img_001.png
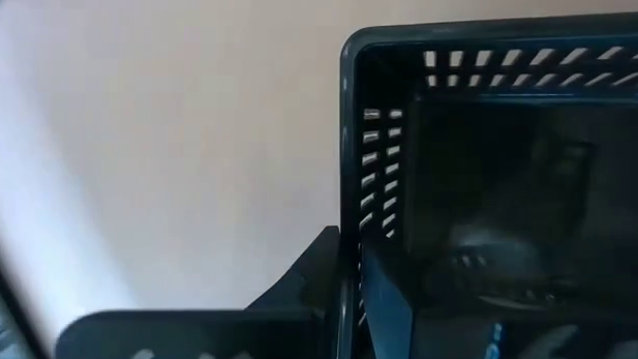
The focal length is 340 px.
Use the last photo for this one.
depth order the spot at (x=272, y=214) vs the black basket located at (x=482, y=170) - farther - The spot at (x=272, y=214)
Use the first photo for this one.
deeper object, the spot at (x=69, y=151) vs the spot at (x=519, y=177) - The spot at (x=69, y=151)
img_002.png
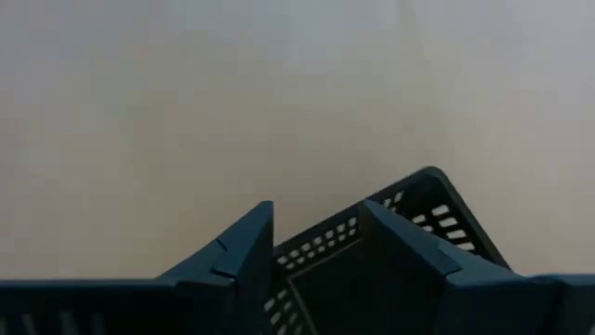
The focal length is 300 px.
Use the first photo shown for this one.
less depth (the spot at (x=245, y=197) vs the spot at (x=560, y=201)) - The spot at (x=560, y=201)
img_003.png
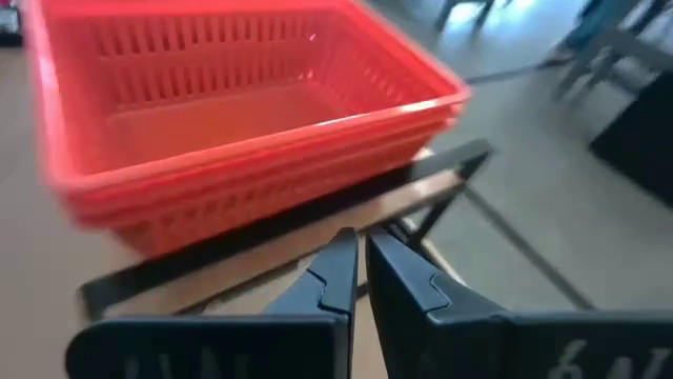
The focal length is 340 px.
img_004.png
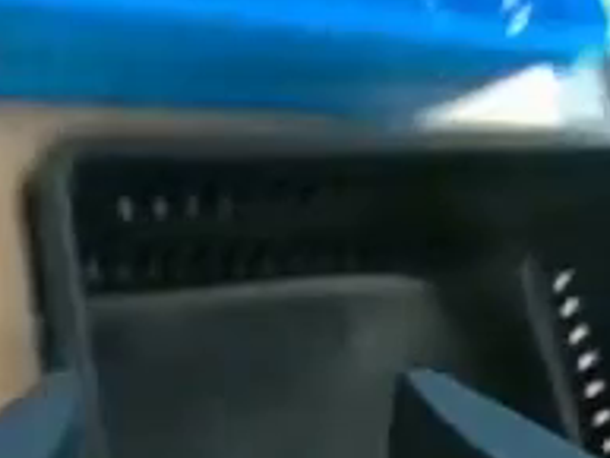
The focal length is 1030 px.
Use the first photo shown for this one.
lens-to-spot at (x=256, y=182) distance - 20 cm
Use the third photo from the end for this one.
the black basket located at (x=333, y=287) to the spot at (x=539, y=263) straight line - 13 cm
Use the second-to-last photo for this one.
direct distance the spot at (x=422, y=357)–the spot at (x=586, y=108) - 297 cm
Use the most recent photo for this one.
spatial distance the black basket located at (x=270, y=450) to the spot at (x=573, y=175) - 16 cm
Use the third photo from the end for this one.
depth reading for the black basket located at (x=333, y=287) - 19 cm
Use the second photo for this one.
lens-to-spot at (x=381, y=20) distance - 24 cm
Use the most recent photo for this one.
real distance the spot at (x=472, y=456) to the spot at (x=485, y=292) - 39 cm
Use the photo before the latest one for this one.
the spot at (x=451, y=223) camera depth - 139 cm
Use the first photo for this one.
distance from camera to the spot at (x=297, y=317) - 3 cm
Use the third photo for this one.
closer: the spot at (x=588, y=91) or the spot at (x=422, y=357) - The spot at (x=422, y=357)
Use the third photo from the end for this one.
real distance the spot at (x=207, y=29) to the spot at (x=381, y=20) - 14 cm
